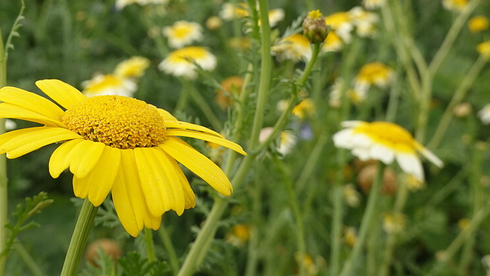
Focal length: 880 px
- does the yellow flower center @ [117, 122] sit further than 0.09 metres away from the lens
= yes
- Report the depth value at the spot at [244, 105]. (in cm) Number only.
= 24
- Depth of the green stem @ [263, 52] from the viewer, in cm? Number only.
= 22
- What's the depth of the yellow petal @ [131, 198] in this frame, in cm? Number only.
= 18
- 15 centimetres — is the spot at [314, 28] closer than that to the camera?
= no
